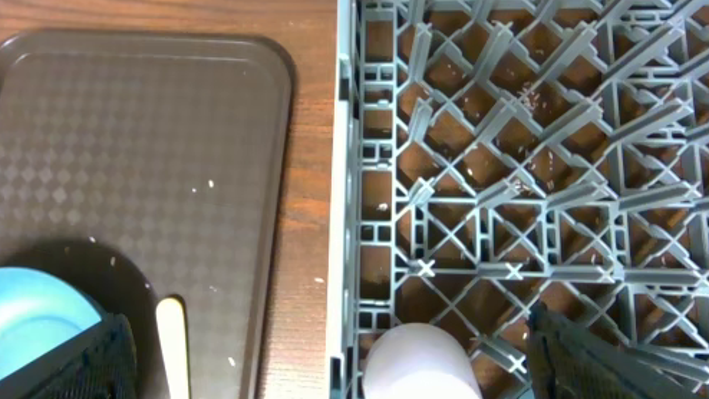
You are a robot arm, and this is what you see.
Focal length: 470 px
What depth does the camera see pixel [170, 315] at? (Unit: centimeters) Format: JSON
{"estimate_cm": 37.9}
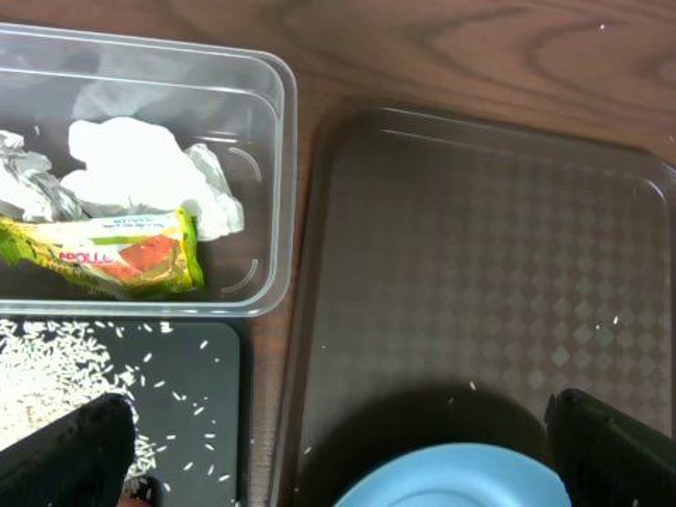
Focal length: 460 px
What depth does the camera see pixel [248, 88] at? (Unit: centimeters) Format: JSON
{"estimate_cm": 25.1}
